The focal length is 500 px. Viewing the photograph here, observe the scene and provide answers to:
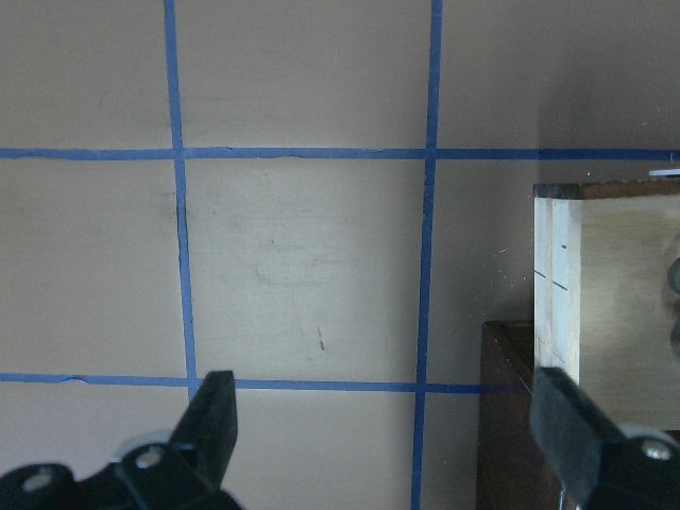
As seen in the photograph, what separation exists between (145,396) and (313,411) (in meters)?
0.182

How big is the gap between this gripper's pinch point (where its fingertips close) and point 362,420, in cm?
39.2

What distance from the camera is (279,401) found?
52.6 cm

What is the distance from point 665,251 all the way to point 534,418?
27.7 centimetres

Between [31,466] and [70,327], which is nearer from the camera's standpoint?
[31,466]

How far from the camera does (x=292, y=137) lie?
46.9 centimetres

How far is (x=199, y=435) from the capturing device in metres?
0.111

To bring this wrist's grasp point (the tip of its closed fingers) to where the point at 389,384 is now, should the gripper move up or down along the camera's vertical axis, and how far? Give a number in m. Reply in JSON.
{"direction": "down", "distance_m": 0.097}

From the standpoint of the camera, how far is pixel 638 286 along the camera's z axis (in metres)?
0.358

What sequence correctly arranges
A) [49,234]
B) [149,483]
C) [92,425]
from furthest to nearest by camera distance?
[92,425] > [49,234] > [149,483]

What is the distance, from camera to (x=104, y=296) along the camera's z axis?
1.671 feet

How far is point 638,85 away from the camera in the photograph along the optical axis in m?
0.447

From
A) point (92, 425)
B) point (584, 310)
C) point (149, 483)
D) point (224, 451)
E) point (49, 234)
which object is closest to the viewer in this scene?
point (149, 483)

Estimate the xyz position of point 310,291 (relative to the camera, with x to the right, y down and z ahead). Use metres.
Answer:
(-0.038, 0.038, 0.500)

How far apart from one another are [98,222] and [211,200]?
0.118 meters

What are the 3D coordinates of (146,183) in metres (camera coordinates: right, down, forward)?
(-0.197, -0.069, 0.483)

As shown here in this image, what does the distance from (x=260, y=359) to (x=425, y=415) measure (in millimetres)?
182

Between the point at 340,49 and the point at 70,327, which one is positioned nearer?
the point at 340,49

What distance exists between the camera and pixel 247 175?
0.478 m

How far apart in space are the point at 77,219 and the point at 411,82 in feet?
1.155

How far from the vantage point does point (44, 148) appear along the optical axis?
0.480m

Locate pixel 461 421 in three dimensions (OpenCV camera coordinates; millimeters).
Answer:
(119, 176, 522)

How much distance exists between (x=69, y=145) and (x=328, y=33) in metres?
0.270

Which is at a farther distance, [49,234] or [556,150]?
[49,234]

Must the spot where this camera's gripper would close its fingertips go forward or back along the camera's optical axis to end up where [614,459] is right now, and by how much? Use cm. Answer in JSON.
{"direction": "back", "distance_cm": 6.0}

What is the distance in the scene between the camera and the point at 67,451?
1.801 feet

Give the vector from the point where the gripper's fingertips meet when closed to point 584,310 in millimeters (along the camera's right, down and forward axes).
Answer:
(161, 3, 204)
